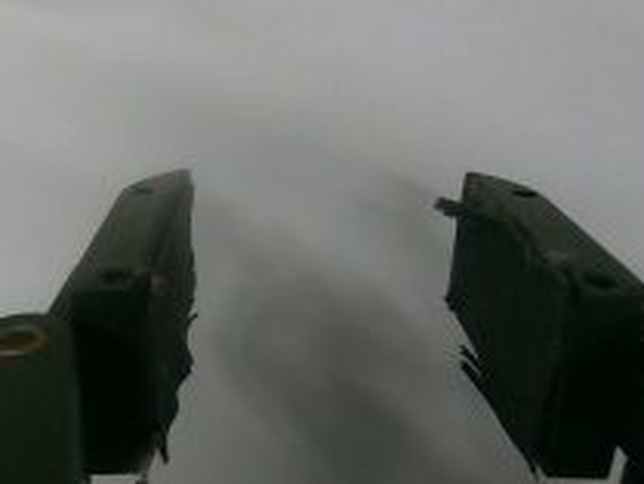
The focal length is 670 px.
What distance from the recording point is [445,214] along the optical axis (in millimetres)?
143

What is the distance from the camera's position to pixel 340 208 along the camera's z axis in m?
0.144

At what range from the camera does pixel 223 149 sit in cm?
14.6

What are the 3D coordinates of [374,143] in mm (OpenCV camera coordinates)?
(11, -22, 151)

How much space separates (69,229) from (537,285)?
0.095m

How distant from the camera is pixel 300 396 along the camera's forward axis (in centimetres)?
12.8

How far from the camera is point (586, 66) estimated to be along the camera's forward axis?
0.541 feet

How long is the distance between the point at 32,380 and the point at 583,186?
0.415ft

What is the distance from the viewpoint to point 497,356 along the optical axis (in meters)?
0.090

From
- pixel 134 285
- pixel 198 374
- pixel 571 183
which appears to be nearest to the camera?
pixel 134 285

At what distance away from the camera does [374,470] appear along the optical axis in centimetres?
12.4

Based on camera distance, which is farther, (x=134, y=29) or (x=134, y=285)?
(x=134, y=29)

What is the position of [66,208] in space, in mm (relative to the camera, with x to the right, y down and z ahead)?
(-54, -7, 137)

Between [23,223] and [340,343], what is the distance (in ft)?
0.229

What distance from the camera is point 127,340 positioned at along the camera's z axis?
7.3 centimetres

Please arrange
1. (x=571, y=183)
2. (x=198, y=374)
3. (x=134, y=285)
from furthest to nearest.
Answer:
(x=571, y=183), (x=198, y=374), (x=134, y=285)

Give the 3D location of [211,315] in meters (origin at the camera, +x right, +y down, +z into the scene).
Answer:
(-0.022, 0.014, 0.132)

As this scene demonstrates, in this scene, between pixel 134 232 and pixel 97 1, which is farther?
pixel 97 1

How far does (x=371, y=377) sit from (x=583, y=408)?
5.6 centimetres

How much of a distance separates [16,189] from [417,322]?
88 mm

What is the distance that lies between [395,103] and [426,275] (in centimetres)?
4.2

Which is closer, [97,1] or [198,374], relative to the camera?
[198,374]

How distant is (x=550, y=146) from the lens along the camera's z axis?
0.510ft
